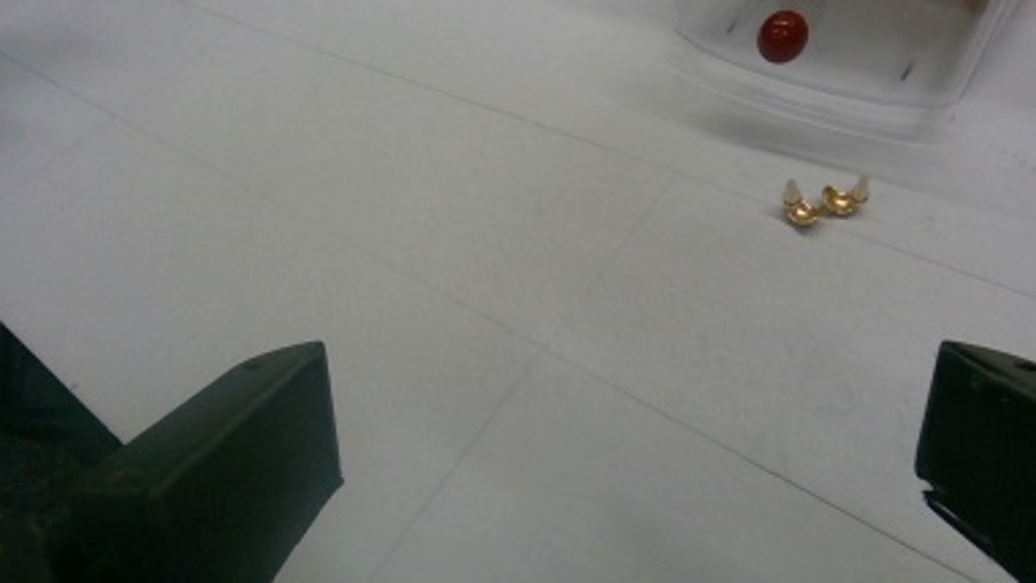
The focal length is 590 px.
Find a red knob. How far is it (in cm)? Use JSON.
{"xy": [785, 33], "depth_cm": 20.3}
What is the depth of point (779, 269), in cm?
20.4
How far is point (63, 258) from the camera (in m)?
0.271
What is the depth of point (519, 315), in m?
0.213
